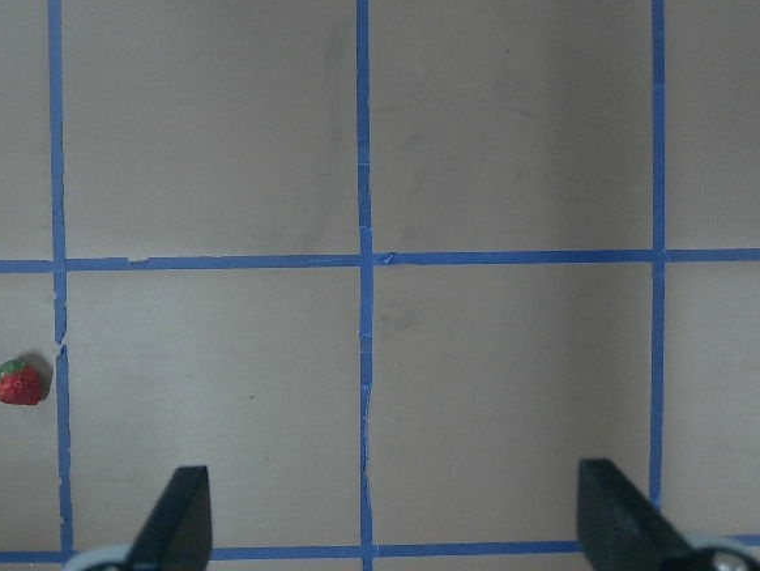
Prompt: Looking at this photo, what's the depth of the small red strawberry?
a) 46.3 centimetres
b) 72.6 centimetres
c) 29.6 centimetres
Response: a) 46.3 centimetres

Prompt: Is the small red strawberry on the left or right of the gripper as seen in the photo?
a) right
b) left
Response: b) left

